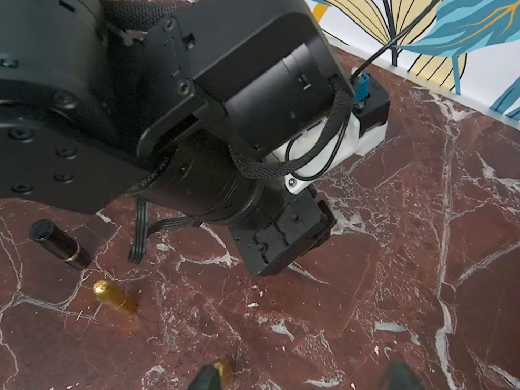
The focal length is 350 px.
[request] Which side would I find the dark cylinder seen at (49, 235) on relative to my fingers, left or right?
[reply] left
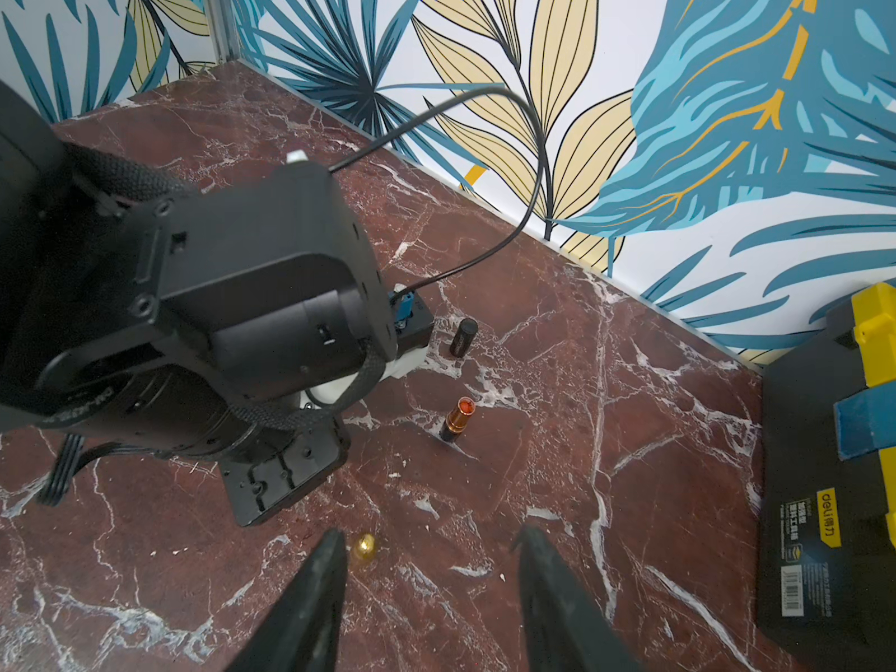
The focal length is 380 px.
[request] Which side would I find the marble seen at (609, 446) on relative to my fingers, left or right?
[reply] right
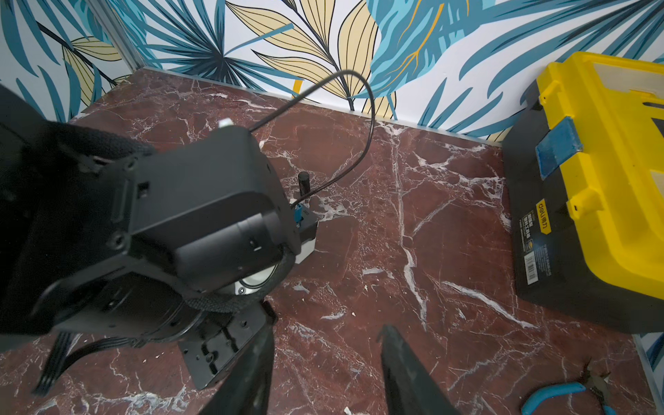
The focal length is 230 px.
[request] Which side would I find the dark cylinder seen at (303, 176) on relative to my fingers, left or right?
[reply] left
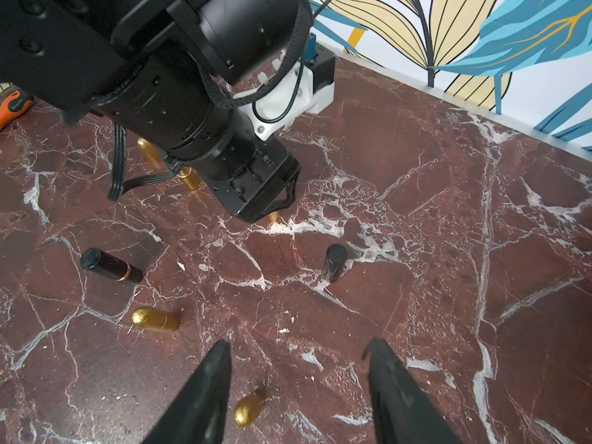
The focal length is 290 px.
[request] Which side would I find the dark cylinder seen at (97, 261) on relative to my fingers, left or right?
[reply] left
